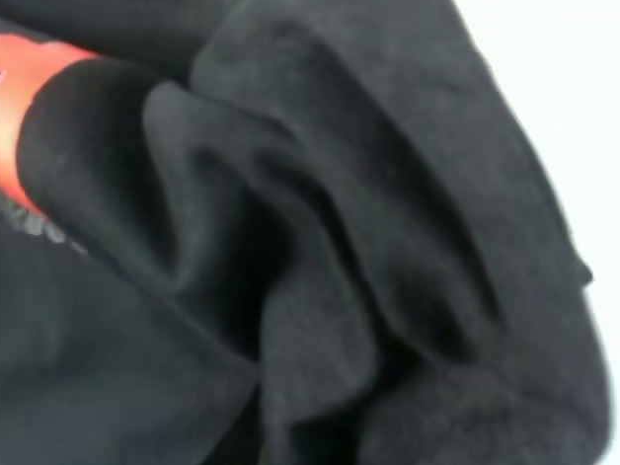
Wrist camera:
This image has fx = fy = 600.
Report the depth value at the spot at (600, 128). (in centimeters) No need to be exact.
roughly 19 centimeters
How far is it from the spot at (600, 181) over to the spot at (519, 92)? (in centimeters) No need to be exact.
roughly 4 centimeters
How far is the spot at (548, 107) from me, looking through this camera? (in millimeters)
roughly 189 millimeters
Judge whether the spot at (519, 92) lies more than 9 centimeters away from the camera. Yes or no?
yes
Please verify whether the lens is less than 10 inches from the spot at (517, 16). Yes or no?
yes
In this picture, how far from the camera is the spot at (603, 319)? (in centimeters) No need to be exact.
roughly 21 centimeters
